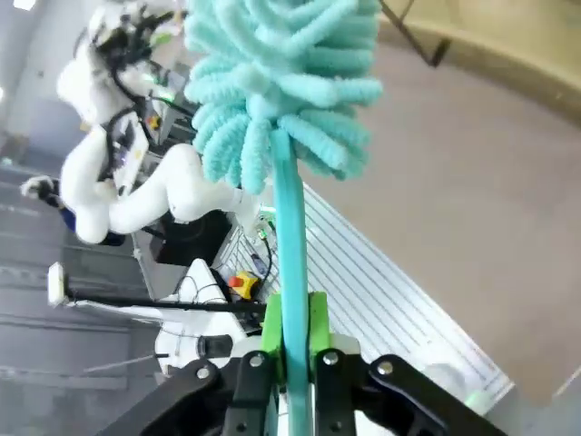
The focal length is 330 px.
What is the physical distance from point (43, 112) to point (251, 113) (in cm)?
618.6

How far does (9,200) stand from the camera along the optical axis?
3336 millimetres

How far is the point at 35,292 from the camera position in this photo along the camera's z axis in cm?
295.4

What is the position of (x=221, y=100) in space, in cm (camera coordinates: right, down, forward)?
(-2.3, -4.0, 10.1)

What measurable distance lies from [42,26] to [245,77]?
223.01 inches

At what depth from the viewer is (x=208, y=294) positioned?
1157 millimetres

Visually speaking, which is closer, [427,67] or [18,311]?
[427,67]

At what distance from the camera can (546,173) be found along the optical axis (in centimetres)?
44.7

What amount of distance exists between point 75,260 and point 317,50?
4455 mm

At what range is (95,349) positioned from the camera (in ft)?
10.259

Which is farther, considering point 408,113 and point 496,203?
point 408,113

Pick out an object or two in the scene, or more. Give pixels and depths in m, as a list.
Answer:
- fluffy teal duster [282, 82]: 0.092 m

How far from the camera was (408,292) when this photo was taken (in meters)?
0.754

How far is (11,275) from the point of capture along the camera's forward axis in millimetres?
2811

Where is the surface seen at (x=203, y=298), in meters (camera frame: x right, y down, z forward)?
(-0.319, 0.274, 1.171)

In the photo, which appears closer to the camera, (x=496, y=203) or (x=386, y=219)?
(x=496, y=203)

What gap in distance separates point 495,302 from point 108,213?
1.021 metres

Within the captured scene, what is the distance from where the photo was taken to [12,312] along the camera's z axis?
102.94 inches
